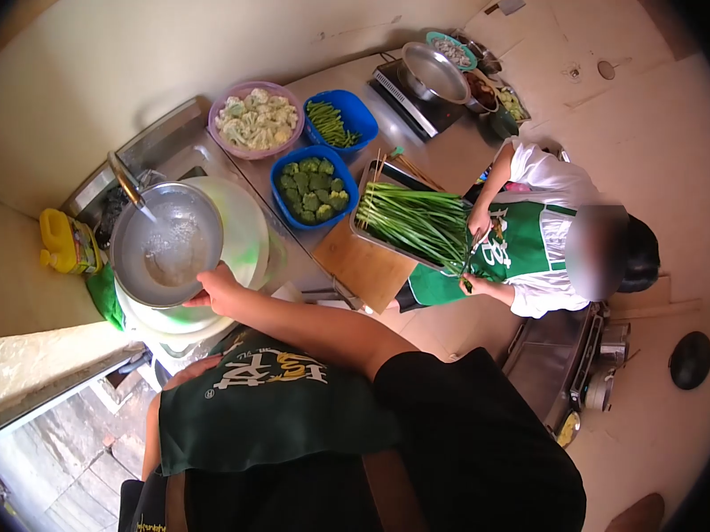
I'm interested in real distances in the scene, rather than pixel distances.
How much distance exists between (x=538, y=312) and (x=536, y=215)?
1.150 ft

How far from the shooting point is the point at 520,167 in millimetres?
670

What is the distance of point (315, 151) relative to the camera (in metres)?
0.678

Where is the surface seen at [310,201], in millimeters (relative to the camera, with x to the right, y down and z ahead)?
(-111, -162, 669)

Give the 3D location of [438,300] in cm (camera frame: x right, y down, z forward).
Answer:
(41.6, 17.1, 130.1)

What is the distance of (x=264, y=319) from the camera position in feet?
1.277

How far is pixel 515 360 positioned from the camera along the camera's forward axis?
2.217 m

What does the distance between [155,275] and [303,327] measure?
1.168 ft

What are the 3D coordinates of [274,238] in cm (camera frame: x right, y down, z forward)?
(-21.2, -7.1, 69.5)

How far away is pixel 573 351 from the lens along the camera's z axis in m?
1.573

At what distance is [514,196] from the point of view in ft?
2.515

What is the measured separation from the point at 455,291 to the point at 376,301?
65.1 cm

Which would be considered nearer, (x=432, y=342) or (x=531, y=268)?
(x=531, y=268)

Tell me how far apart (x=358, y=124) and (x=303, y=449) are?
82.1 centimetres

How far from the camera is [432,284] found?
1288mm

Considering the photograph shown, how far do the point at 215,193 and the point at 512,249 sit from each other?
877mm

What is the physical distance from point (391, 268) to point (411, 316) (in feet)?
3.505

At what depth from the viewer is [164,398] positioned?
0.235 m

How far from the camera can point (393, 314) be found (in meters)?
1.771
